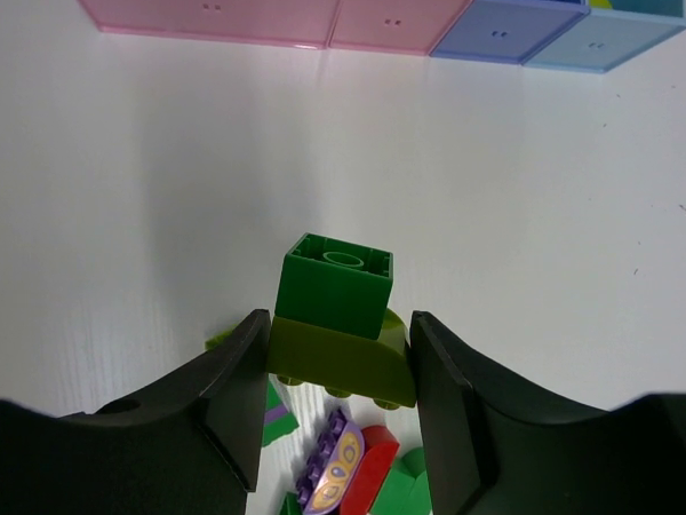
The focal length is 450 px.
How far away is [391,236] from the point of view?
1.045 ft

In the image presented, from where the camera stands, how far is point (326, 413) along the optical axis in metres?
0.31

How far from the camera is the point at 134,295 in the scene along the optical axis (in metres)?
0.29

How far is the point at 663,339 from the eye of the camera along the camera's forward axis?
35.5cm

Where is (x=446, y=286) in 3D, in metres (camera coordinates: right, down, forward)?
(0.075, 0.021, 0.324)

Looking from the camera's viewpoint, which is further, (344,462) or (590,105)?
(590,105)

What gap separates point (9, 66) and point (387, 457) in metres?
0.34

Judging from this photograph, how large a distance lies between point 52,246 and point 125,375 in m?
0.09

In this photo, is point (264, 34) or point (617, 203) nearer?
point (264, 34)

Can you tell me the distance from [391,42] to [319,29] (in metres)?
0.05

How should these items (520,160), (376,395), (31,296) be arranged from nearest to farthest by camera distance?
(376,395) → (31,296) → (520,160)

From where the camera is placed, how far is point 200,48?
0.978ft

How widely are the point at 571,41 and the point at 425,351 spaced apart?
11.45 inches

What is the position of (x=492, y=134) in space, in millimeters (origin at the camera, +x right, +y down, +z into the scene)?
(111, -92, 333)

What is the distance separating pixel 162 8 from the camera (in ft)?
0.87

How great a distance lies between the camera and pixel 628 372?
349mm

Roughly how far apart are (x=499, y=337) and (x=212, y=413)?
295 millimetres

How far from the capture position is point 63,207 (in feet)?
0.92

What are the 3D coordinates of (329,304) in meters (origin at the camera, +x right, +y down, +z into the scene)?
(-0.004, 0.014, 0.129)

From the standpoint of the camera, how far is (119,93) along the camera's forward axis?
289 millimetres

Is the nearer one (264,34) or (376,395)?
(376,395)

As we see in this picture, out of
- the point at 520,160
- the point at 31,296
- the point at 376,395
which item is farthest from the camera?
the point at 520,160

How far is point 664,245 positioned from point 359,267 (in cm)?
33.9
